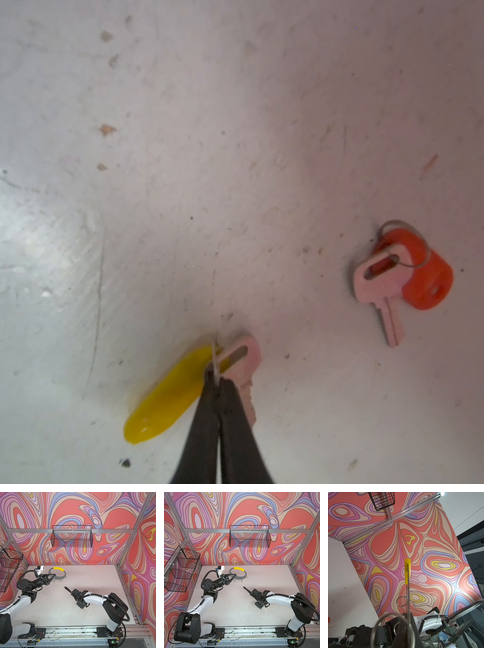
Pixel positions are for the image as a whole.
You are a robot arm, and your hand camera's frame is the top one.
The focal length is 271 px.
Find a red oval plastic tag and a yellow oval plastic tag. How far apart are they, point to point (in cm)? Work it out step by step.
Red oval plastic tag: pixel (428, 280), depth ≈ 11.6 cm
Yellow oval plastic tag: pixel (168, 396), depth ≈ 10.1 cm
Gap across the image ≈ 11.6 cm
Depth gap = 11.6 − 10.1 = 1.5 cm
Total distance = √(gap across the image² + depth gap²) = √(11.6² + 1.5²) = 11.7 cm
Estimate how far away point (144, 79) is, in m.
0.07
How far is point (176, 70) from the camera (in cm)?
7.4
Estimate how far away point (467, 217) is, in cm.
11.4
